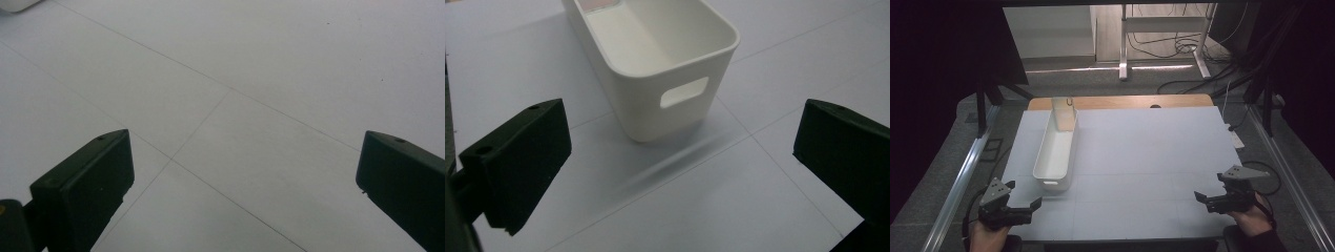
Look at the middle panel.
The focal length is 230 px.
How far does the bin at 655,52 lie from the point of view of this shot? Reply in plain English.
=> 0.287 m from the camera.
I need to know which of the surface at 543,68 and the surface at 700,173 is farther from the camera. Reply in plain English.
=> The surface at 543,68 is further.
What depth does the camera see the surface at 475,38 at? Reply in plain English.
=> 0.289 m, roughly.
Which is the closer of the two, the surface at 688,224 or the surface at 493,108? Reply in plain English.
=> Going with the surface at 688,224.
